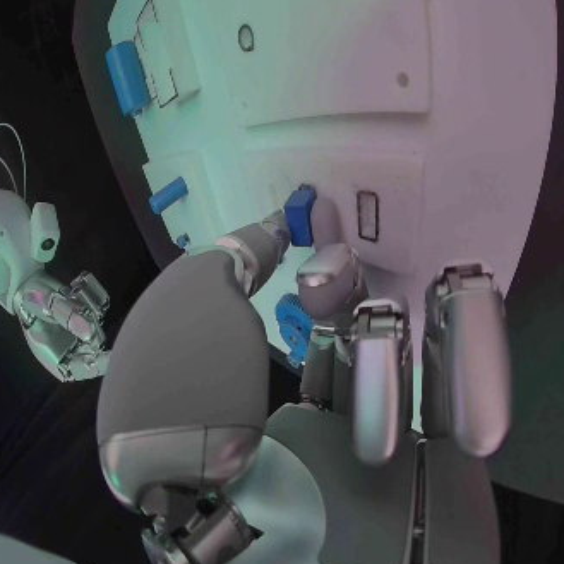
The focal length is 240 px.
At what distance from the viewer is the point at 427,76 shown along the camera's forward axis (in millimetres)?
64

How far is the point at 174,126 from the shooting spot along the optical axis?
0.591 ft

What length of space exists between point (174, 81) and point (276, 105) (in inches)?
3.08

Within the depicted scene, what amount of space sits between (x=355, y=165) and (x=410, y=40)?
0.177ft

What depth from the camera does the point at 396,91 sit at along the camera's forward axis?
7.3 cm

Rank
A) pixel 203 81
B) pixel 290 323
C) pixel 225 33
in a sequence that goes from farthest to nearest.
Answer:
pixel 290 323 > pixel 203 81 > pixel 225 33

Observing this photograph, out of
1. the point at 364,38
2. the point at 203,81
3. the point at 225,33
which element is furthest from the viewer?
the point at 203,81

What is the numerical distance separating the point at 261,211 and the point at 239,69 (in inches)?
3.16

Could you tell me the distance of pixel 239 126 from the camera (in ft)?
0.453

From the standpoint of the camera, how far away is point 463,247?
91mm

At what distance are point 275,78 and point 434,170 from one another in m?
0.085

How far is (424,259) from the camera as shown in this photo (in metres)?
0.109

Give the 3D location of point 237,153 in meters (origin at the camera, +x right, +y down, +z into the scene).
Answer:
(-0.032, -0.072, 0.153)

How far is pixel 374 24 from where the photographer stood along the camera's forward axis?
0.063 metres

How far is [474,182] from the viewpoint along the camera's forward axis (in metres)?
0.073

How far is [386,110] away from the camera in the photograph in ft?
0.263

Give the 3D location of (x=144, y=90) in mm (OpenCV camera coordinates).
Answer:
(-130, -142, 169)

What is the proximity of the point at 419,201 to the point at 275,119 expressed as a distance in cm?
8.2

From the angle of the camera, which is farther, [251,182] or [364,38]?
[251,182]

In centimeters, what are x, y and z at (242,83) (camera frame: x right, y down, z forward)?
(-2.3, -9.0, 11.3)

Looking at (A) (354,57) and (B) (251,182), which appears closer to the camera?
(A) (354,57)

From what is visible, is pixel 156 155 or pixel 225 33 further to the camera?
pixel 156 155

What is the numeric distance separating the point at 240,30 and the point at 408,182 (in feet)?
0.355
